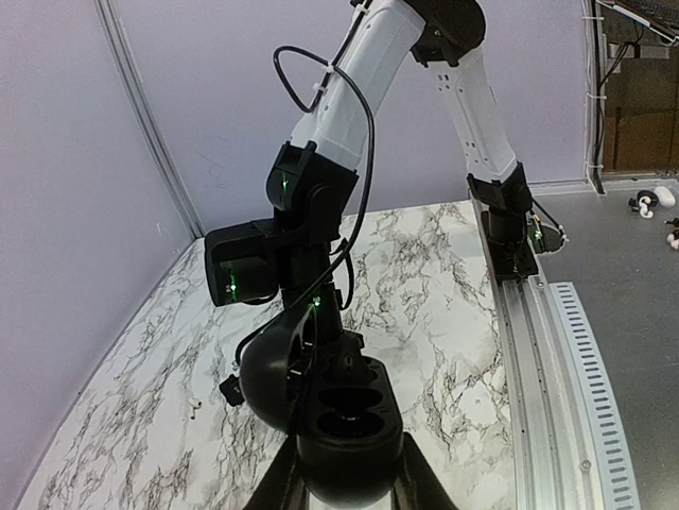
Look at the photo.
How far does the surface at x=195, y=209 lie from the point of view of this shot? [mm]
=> 937mm
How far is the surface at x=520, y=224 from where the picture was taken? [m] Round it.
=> 0.52m
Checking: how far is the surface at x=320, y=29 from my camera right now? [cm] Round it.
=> 61cm
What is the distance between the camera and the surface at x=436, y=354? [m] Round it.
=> 0.43m
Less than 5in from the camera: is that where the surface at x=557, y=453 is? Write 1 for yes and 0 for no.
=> 0
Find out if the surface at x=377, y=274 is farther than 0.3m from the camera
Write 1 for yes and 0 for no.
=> 1
